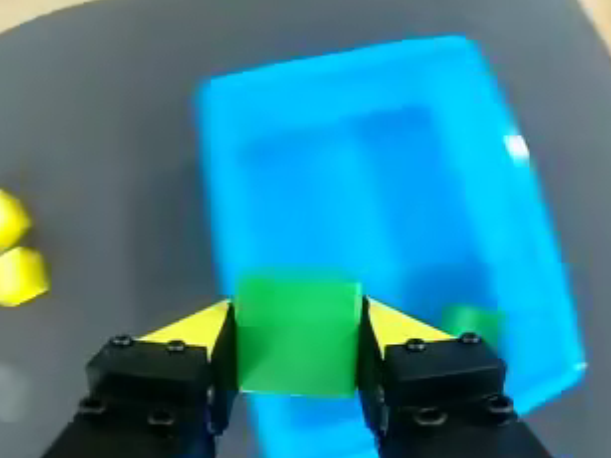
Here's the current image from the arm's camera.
[request] What is the depth value of the green cube @ [301, 335]?
[reply] About 12.1 cm.
[request] Estimate the camera's range to the spot at [321, 198].
[reply] About 28.2 cm.
[request] How far off is the spot at [297, 122] from whoever took this picture?
[reply] About 28.1 cm.
[request] Would you say the spot at [363, 54] sits under 16 cm away from the camera?
[reply] Nope.
